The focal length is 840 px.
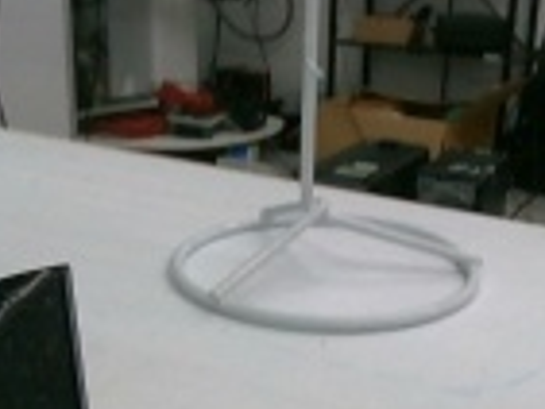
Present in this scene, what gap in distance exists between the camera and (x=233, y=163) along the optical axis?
10.174 ft

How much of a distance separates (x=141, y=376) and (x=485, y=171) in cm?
165.4

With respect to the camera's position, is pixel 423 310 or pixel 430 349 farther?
pixel 423 310

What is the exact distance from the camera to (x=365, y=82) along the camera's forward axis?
3405 millimetres

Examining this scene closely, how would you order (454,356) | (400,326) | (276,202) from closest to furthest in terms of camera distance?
1. (454,356)
2. (400,326)
3. (276,202)

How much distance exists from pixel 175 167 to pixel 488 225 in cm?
21.0

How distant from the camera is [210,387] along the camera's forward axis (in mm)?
274

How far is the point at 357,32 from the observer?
3227 millimetres

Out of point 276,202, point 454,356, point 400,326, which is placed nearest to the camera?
point 454,356

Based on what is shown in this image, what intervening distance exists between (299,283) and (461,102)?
105.38 inches

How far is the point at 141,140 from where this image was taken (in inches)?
123.02

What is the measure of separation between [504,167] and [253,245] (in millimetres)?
1625

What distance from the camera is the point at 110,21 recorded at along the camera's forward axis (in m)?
3.29

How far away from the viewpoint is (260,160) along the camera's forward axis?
3.27 metres

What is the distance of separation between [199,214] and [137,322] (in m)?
0.14

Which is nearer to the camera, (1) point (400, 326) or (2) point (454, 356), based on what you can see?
(2) point (454, 356)

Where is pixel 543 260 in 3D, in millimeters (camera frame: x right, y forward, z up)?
(133, 400, -27)

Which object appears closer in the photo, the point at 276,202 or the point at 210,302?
the point at 210,302

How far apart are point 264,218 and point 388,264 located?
79 millimetres

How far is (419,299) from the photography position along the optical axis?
349 millimetres

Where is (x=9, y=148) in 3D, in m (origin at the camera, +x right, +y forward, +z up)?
(-0.177, 0.596, 0.037)

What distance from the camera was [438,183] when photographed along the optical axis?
1821mm

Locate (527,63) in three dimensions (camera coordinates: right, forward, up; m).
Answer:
(0.881, 2.867, 0.483)
